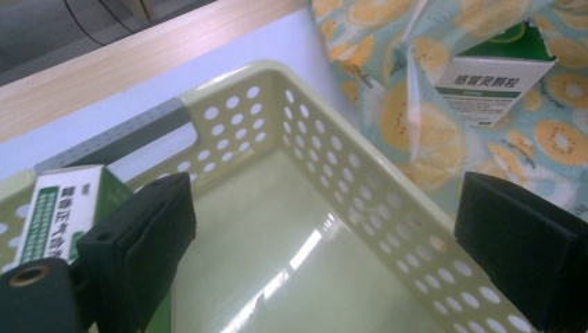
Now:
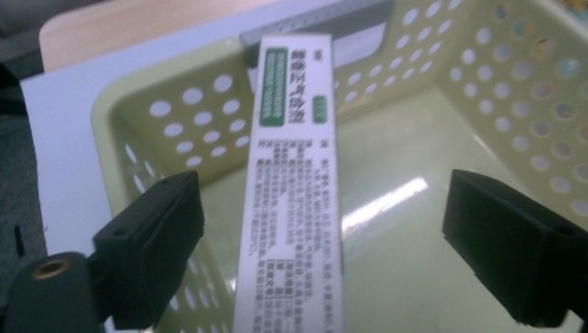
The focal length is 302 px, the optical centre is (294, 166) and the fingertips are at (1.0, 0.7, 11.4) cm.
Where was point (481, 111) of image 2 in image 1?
[310, 170]
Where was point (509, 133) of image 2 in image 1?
[330, 189]
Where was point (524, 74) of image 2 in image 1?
[319, 144]
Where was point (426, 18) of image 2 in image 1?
[230, 109]
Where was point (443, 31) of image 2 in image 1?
[257, 111]
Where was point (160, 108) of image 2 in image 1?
out of view
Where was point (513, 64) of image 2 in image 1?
[311, 136]
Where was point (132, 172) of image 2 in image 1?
out of view
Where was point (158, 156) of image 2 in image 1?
out of view
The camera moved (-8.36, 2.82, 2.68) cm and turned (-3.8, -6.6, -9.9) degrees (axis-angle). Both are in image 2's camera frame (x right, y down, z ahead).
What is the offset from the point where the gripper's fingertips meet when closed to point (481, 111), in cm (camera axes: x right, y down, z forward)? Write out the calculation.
Match in image 1: (310, 170)
Lens distortion: small
Without the rotation = (310, 170) rotated by (3.8, 6.6, 9.9) degrees = (346, 156)
Disparity in x = 346 - 481 = -135 px
Pixels from centre = 346 - 294 = 52 px
Depth = (focal length * move right - pixels from centre * move ahead) / disparity = (302 * (-8.36) - 52 * 2.68) / (-135) = (-2524.72 - 139.36) / (-135) = -2664.08 / (-135) = 19.7 cm
Right of the camera ≈ 12.4 cm
Down from the camera ≈ -3.6 cm
From the fingertips = (right, down, depth) - fingertips = (12.4, -3.6, 19.7) - (1.0, 0.7, 11.4) = (11.4, -4.3, 8.3) cm
Between the fingers? no
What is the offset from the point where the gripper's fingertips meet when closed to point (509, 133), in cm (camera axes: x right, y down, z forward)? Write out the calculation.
Match in image 1: (330, 189)
Lens distortion: small
Without the rotation = (330, 189) rotated by (3.8, 6.6, 9.9) degrees = (363, 178)
Disparity in x = 363 - 509 = -146 px
Pixels from centre = 363 - 294 = 69 px
Depth = (focal length * move right - pixels from centre * move ahead) / disparity = (302 * (-8.36) - 69 * 2.68) / (-146) = (-2524.72 - 184.92) / (-146) = -2709.64 / (-146) = 18.6 cm
Right of the camera = (x - centre x) * depth / focal length = (509 - 294) * 18.6 / 302 = 13.2 cm
Down from the camera = (y - centre y) * depth / focal length = (133 - 166) * 18.6 / 302 = -2.0 cm
From the fingertips = (right, down, depth) - fingertips = (13.2, -2.0, 18.6) - (1.0, 0.7, 11.4) = (12.2, -2.7, 7.2) cm
Between the fingers? no
